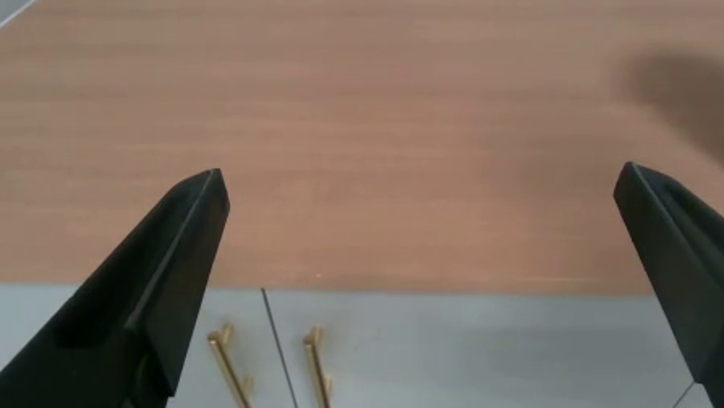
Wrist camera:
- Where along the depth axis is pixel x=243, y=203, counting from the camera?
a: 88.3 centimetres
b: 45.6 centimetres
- b
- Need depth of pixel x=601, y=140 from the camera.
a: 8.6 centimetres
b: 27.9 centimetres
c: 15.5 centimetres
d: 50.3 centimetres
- d
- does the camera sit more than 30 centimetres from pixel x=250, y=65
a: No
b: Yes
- b
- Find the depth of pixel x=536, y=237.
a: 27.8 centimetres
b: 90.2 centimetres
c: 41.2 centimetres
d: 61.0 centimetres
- c
